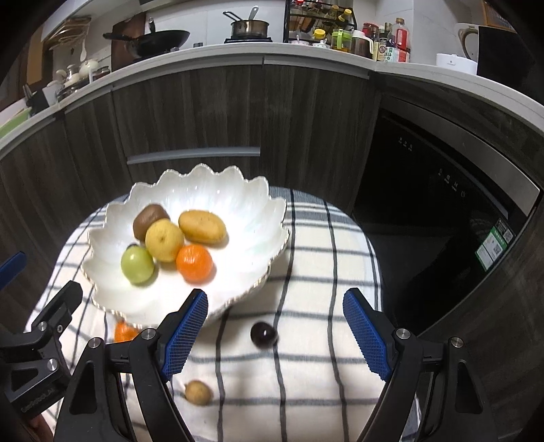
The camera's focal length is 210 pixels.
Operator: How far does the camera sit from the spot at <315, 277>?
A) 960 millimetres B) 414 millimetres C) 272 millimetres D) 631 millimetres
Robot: C) 272 millimetres
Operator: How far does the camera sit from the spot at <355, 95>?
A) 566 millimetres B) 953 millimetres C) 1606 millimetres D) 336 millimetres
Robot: A) 566 millimetres
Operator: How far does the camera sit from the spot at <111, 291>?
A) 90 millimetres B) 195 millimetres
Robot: B) 195 millimetres
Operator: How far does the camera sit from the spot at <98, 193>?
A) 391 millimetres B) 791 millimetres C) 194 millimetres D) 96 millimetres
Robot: B) 791 millimetres
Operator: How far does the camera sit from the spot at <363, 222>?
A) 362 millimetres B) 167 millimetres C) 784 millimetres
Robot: C) 784 millimetres
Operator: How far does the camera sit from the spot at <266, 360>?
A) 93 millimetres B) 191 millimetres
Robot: B) 191 millimetres
